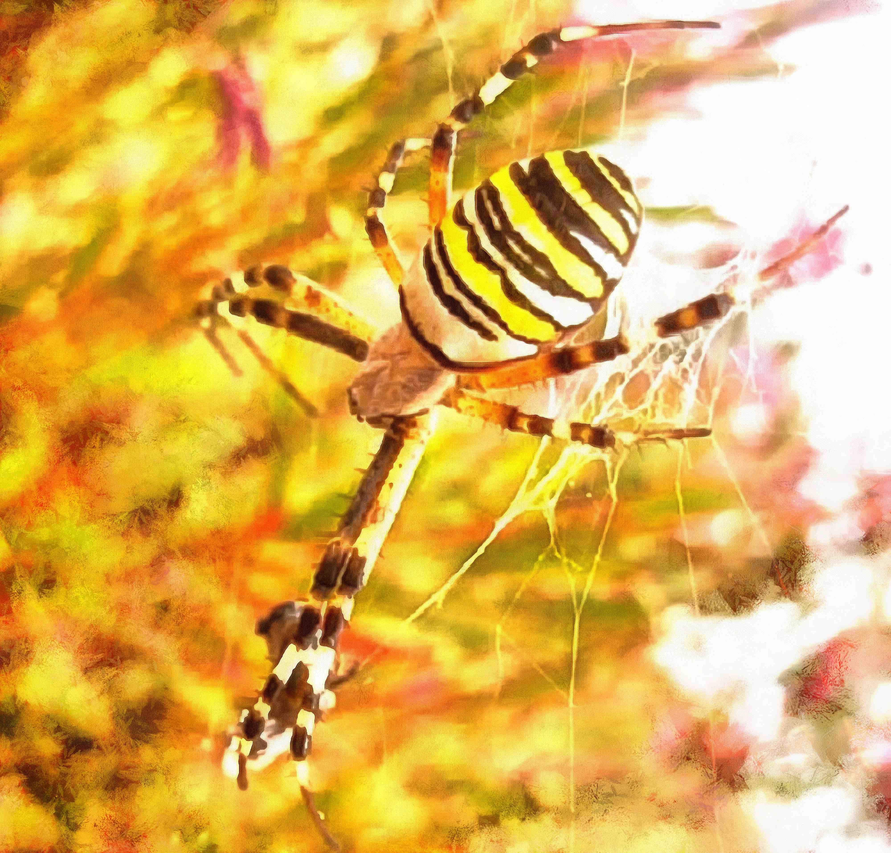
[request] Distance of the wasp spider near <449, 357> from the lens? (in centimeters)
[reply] 4.9 cm
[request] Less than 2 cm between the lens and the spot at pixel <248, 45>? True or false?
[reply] False
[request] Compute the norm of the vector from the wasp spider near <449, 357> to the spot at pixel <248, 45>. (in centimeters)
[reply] 1.7 cm
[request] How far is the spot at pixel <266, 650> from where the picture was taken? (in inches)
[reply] 2.0 in
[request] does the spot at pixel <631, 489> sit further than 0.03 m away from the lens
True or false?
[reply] True
